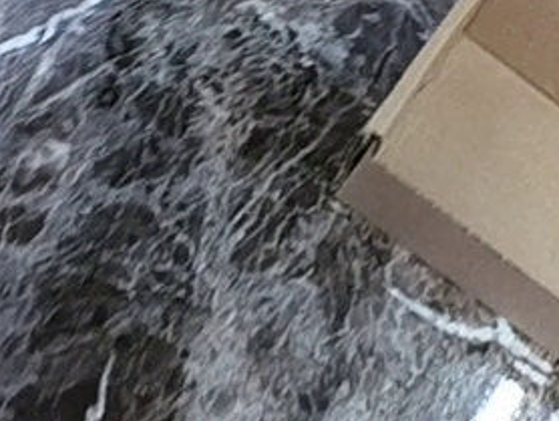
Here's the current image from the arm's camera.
How far is the spot at pixel 308,77 from where the picture was taken? Tell me briefly.
Somewhere near 26 cm.

does the spot at pixel 537,387 exceed 49 cm in distance from the camera
no

From this vantage point, how far off is the spot at pixel 101,244? Tell me briefly.
I'd estimate 23 cm.

Distance, the spot at pixel 306,45 to the spot at pixel 101,244? Tell me briefly.
Roughly 11 cm in a straight line.

Please verify whether the lens is less than 9.8 cm from the spot at pixel 489,389.
no

What distance separates the spot at pixel 95,152 from the camera? Tell me briefly.
24 cm or so.

